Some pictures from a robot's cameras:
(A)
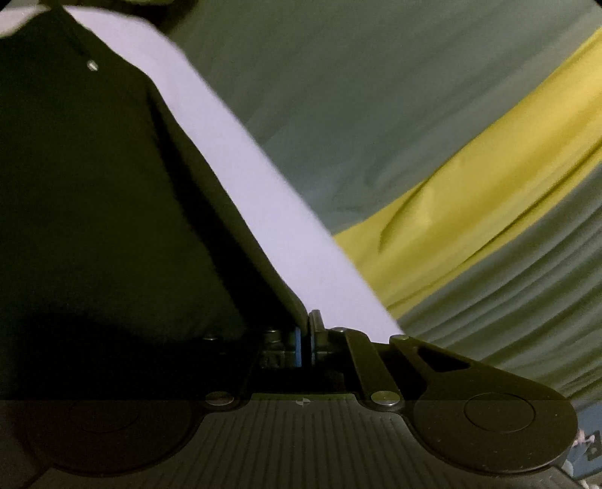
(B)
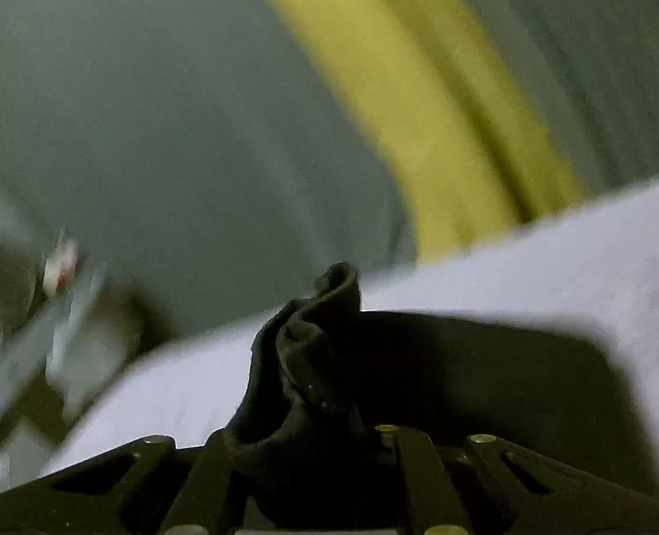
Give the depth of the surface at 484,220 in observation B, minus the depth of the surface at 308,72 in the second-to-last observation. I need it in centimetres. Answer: 30.6 cm
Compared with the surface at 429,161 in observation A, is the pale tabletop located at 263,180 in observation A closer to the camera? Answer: yes
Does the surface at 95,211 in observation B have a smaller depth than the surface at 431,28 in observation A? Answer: no
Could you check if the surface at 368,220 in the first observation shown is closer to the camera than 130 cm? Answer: yes
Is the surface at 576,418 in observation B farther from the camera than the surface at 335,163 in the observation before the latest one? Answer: no
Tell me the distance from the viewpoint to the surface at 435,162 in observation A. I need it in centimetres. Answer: 64.7 cm
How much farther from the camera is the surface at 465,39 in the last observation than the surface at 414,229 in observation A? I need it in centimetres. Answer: 10.6 cm
